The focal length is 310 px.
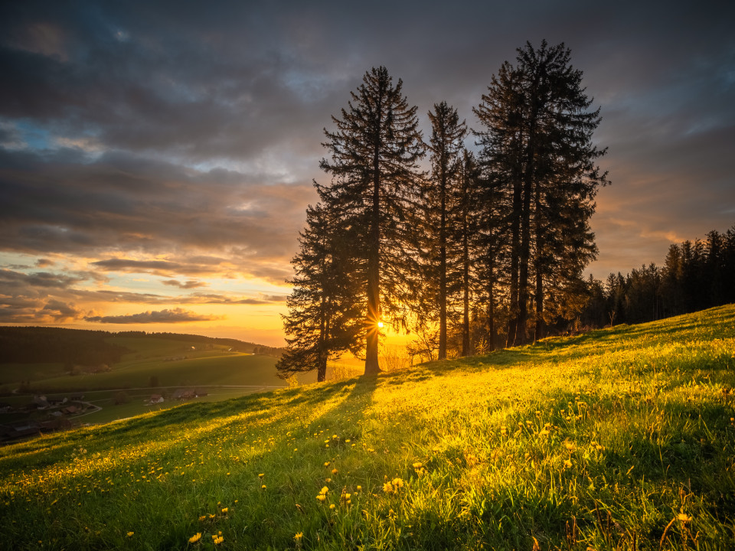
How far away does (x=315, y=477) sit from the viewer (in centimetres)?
384

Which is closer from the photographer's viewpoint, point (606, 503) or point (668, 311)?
point (606, 503)

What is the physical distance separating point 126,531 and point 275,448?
2.39 m

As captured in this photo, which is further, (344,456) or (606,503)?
(344,456)

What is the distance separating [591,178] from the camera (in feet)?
62.6

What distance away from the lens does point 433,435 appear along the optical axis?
4496 millimetres

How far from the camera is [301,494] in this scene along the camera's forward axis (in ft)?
11.3

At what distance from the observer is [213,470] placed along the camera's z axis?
495 centimetres

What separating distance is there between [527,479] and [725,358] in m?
5.20

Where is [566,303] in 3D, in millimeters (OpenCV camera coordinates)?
(13082, 1833, 20344)

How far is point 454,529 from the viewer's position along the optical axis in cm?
232

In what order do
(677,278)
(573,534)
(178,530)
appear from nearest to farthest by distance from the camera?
(573,534) < (178,530) < (677,278)

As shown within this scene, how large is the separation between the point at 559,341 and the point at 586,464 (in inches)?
644

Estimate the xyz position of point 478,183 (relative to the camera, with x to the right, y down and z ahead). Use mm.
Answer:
(7312, -6098, 20500)

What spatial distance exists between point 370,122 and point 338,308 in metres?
11.4

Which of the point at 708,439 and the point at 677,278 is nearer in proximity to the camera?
the point at 708,439

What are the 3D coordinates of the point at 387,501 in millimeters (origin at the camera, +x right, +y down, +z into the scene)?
(170, 1972, 2703)

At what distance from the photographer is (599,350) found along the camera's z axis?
1041cm

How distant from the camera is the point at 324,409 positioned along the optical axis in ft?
33.9

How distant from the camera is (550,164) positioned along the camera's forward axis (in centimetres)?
1909

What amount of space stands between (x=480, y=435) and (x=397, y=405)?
3.88 metres

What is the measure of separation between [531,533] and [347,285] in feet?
54.8

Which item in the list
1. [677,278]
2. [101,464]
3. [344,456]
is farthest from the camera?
[677,278]
